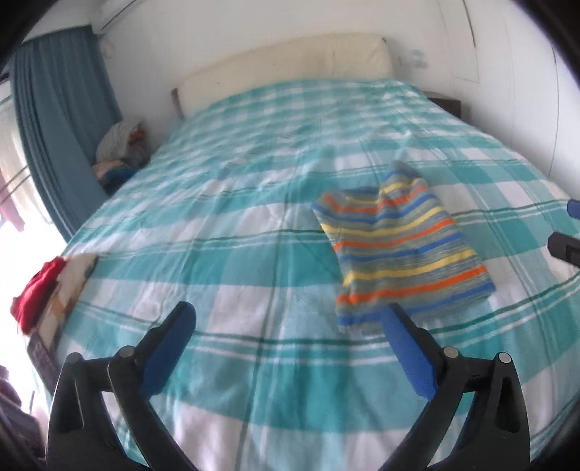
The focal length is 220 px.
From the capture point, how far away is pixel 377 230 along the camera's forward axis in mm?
292

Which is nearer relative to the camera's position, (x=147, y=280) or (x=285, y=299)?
(x=285, y=299)

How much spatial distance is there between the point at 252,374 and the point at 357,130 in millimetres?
722

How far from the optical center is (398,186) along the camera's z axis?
1.090 feet

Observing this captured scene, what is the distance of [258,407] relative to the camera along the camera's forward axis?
165mm

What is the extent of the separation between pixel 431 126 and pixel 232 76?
4.506 feet

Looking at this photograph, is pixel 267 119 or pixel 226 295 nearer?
pixel 226 295

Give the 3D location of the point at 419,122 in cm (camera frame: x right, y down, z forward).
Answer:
(46.4, -40.1, 60.0)

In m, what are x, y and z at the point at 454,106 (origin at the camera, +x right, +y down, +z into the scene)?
(1.204, -0.940, 1.046)

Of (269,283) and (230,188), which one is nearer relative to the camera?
(269,283)

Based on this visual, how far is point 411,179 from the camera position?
335mm

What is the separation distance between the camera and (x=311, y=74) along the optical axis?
1.21 metres

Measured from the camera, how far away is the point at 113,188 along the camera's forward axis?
4.805 feet

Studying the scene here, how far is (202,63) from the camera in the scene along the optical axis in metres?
1.31

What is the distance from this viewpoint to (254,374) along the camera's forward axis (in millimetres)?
195

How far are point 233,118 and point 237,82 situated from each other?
0.36 metres

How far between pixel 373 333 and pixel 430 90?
2.04 m

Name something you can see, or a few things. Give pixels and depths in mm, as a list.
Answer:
- teal checked bedspread [225,261]: 330 mm
- folded striped garment [399,254]: 250 mm
